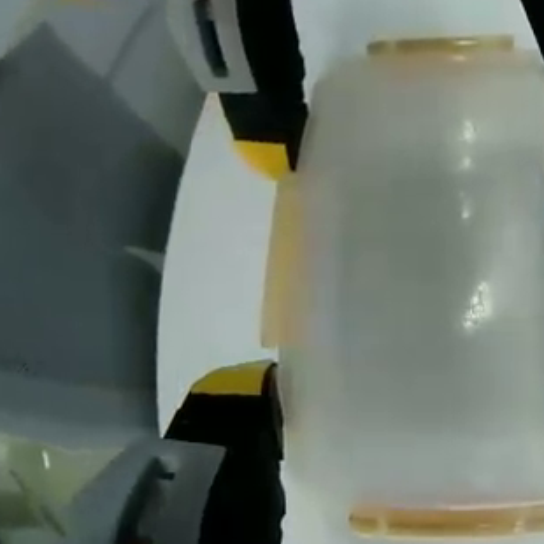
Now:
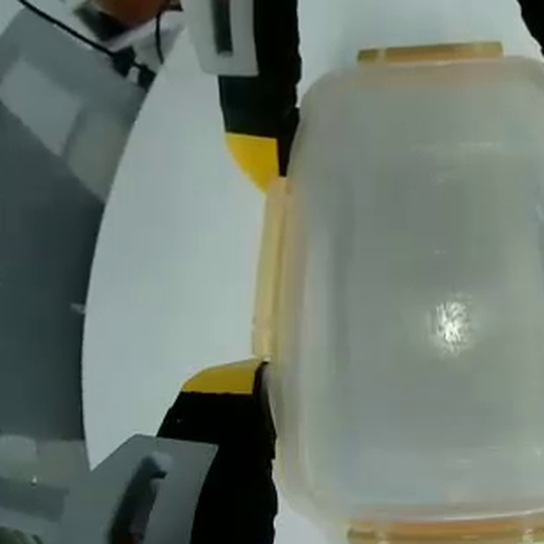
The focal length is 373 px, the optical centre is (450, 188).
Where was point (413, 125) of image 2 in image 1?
hidden
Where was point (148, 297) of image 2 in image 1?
hidden
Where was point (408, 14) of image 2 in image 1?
out of view
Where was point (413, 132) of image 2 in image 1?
hidden
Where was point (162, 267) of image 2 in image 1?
hidden
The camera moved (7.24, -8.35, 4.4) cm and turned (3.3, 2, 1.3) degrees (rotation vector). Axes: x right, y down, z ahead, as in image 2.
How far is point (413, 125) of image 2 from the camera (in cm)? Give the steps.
Same point in image 1: hidden, so can't triangulate
Depth by eye ≈ 18.5 cm
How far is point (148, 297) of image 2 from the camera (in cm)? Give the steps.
Same point in image 1: hidden, so can't triangulate
Depth by eye ≈ 17.2 cm
